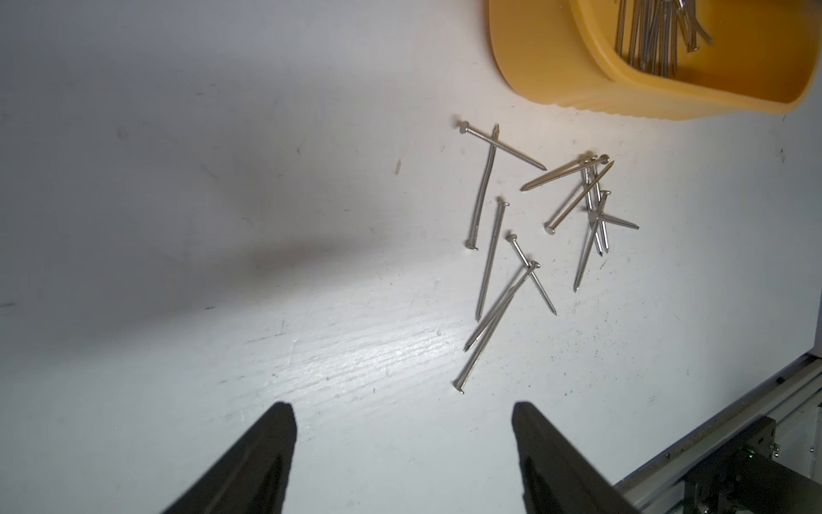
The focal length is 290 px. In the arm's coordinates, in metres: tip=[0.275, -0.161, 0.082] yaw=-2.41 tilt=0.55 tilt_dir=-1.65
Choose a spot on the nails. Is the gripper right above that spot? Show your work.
Nails: at (490, 260)
Spot straight below the gripper: (354, 337)
Offset right in the image ~ 0.089 m
Offset up in the image ~ 0.035 m
Image right, in the arm's axes = (cos(yaw), sin(yaw)) = (cos(-2.41), sin(-2.41)) = (-0.744, -0.668)
Image up, in the arm's axes = (-sin(yaw), cos(yaw)) = (0.668, -0.744)
Move = offset right * image right + offset up * image up = 0.089 * (-0.744, -0.668) + 0.035 * (0.668, -0.744) = (-0.043, -0.085) m
Goal = tip + move = (0.275, -0.161) + (-0.043, -0.085) = (0.232, -0.246) m
Length of the move = sqrt((-0.043)**2 + (-0.085)**2) = 0.095 m
Lined up (within 0.02 m)? 0.095 >= 0.02, so no
